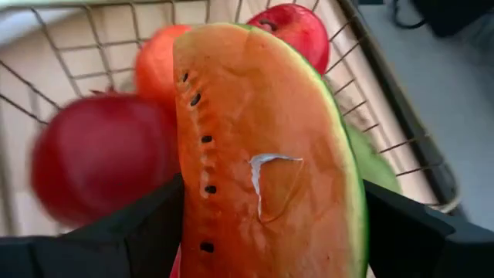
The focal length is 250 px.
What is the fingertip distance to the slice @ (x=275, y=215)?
The fingertips are 3.2 cm from the slice @ (x=275, y=215).
